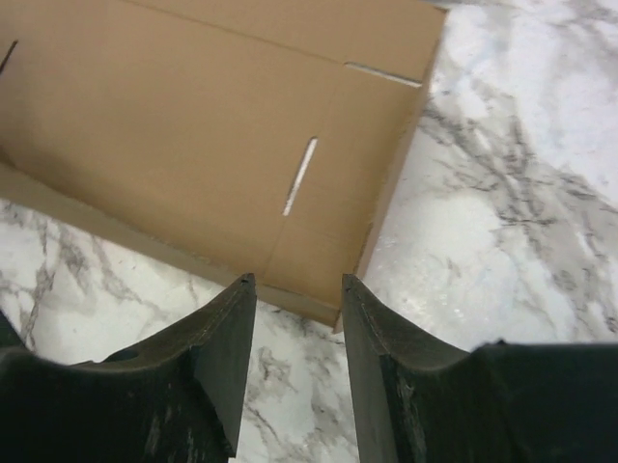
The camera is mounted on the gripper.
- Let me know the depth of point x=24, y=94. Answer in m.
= 0.293
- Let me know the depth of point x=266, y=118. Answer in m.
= 0.275
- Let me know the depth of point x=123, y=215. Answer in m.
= 0.270
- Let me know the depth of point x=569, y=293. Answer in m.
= 0.242
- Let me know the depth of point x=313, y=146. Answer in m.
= 0.269
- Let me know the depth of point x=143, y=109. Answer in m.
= 0.284
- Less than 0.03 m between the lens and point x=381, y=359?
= no
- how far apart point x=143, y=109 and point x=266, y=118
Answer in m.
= 0.095
